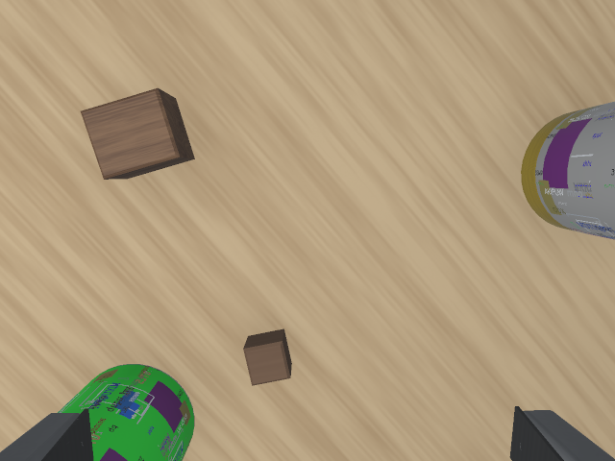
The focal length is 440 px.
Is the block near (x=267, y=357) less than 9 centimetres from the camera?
nope
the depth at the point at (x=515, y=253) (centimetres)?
23.7
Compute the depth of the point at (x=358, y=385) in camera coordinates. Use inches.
9.7
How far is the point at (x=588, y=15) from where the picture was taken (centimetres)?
22.2
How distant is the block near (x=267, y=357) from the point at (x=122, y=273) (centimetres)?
9.2
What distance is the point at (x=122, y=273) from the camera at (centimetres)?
23.9
